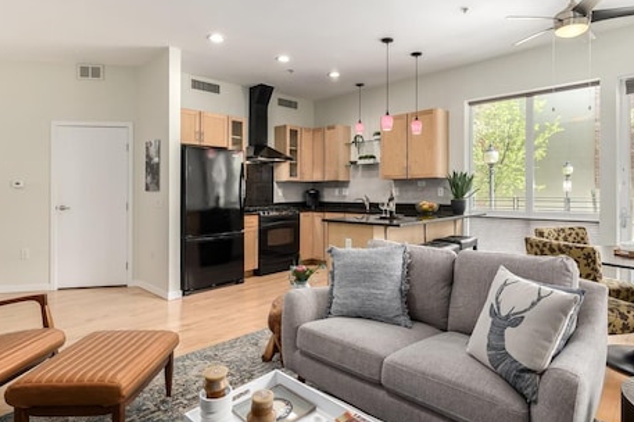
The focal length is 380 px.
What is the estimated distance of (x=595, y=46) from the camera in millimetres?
4004

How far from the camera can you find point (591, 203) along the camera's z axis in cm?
428

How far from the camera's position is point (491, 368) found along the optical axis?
1.69 m

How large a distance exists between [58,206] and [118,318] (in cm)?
205

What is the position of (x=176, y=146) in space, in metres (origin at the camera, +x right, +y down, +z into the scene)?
(-1.67, -0.78, 4.62)

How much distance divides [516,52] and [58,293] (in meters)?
6.34

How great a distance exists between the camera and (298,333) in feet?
7.70

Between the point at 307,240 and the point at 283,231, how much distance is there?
64 cm

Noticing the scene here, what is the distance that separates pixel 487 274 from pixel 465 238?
9.32 ft

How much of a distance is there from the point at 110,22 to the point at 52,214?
8.66ft

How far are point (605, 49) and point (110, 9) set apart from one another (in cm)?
497

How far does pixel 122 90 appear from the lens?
510cm

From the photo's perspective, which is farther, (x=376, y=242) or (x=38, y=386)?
(x=376, y=242)

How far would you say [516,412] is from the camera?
1473mm

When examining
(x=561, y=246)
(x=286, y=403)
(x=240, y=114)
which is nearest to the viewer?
(x=286, y=403)

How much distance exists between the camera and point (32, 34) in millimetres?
3953

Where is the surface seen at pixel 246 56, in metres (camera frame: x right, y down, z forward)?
(-0.87, -1.93, 4.71)

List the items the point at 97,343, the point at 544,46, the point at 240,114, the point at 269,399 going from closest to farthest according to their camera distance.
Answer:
the point at 269,399, the point at 97,343, the point at 544,46, the point at 240,114

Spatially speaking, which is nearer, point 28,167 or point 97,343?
point 97,343

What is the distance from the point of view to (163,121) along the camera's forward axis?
15.2 feet

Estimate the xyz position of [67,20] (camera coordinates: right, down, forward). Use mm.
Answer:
(-2364, -1818, 3632)

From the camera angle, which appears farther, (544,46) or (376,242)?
(544,46)

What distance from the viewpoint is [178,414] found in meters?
2.24
